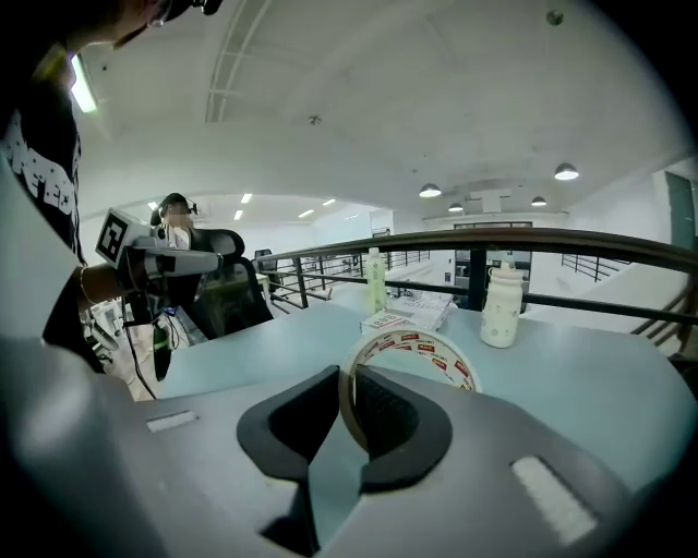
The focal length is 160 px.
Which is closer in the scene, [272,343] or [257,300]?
[272,343]

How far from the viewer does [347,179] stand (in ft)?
11.74

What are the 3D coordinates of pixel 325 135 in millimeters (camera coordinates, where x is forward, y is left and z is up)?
(2712, 437, 3017)

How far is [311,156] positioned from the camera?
2.84m

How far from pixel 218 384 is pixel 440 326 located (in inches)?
22.38

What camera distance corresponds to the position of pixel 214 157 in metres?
1.90

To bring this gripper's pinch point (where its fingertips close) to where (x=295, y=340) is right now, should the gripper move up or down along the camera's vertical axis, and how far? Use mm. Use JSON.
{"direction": "down", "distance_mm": 113}

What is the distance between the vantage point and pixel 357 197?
4.02 m

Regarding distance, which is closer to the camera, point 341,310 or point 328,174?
point 341,310

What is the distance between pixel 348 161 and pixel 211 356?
424.8cm

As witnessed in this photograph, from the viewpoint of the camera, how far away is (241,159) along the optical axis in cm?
218.6

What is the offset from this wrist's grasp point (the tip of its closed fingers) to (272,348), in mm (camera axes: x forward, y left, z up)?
(307, 198, -127)

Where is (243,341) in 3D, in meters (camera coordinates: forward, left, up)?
(0.451, 0.321, -0.185)

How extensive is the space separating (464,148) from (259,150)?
4.65 m

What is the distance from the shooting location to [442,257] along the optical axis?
23.939ft

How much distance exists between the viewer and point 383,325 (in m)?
0.40

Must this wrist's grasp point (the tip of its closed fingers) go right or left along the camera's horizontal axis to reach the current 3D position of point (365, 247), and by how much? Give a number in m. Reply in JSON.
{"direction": "right", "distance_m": 0.110}

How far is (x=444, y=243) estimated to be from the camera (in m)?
0.58

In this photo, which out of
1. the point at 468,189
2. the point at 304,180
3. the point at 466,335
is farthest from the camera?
the point at 468,189

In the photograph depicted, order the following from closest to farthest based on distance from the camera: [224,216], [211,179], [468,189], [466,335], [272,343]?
1. [466,335]
2. [272,343]
3. [211,179]
4. [468,189]
5. [224,216]

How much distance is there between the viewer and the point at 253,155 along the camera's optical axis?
2.26 m

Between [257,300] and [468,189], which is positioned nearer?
[257,300]

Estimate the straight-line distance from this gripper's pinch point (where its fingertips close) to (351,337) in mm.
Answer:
344

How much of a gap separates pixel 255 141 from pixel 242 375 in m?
3.53

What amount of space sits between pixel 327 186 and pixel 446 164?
3.51m

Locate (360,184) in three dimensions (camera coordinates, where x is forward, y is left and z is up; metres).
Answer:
(3.871, -0.349, 2.518)

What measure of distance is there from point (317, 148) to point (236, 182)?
5.713 ft
